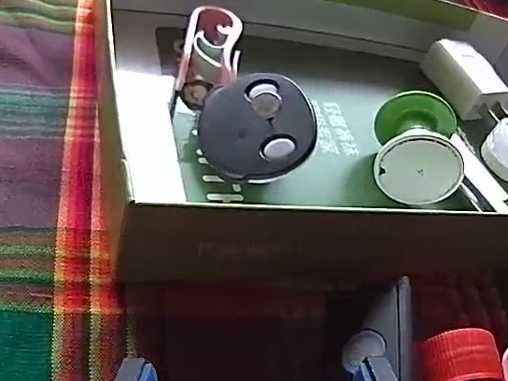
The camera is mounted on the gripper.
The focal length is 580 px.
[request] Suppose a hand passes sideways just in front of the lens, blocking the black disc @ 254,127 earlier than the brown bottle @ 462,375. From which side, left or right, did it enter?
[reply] Left.
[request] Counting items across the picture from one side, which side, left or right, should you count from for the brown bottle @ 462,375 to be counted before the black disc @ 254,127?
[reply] Right.
